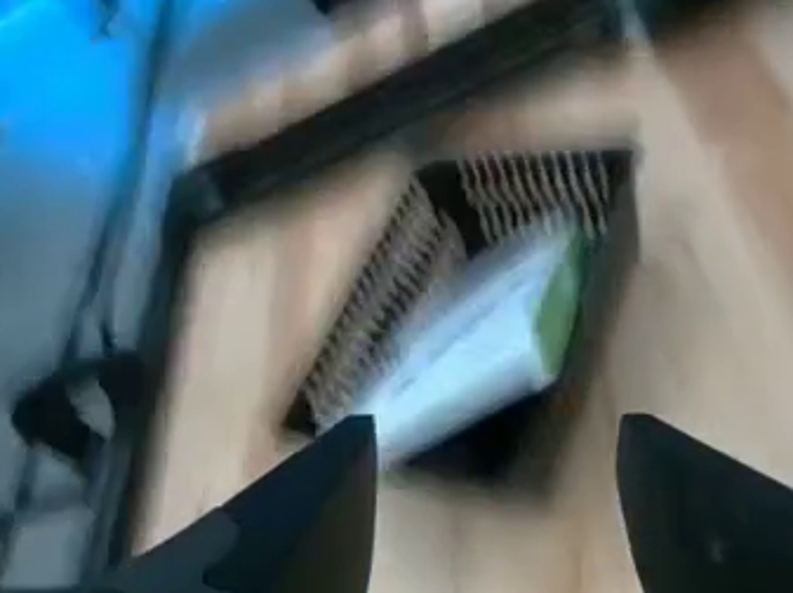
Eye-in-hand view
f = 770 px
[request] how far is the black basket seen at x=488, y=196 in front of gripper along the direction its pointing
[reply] 236 millimetres
